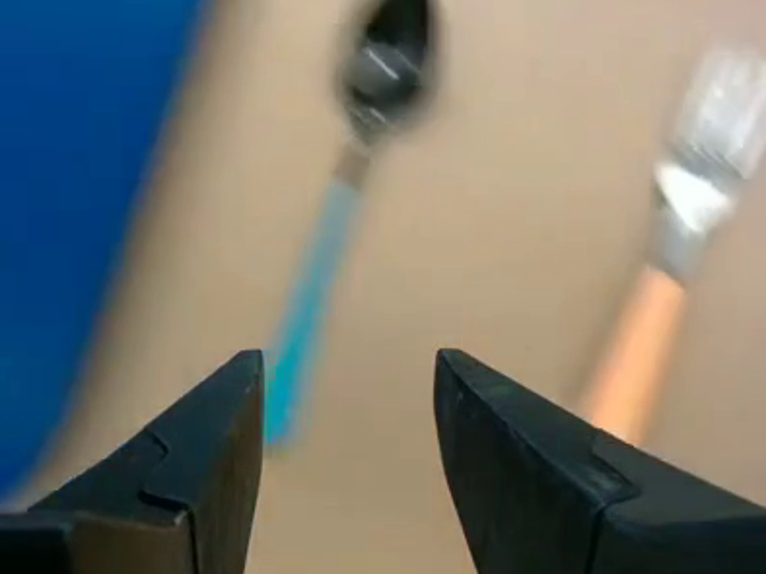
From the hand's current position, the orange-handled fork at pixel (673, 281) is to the right.
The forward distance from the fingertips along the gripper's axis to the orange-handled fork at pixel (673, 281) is 154mm.
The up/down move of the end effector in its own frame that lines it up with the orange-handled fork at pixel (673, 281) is 38mm down.
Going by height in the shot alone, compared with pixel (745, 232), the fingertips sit lower.
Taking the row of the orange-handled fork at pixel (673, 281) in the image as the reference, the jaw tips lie below it.
